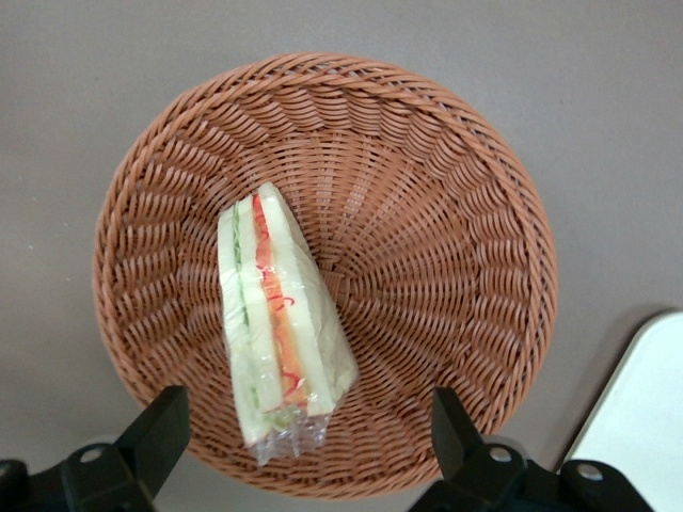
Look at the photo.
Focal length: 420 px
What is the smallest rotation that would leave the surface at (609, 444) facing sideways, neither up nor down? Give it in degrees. 90 degrees
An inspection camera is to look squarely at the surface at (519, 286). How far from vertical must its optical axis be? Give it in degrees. 62 degrees
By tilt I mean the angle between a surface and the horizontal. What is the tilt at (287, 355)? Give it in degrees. 45 degrees
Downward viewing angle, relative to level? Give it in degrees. 77 degrees
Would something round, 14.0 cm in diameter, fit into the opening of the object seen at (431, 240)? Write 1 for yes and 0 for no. 1
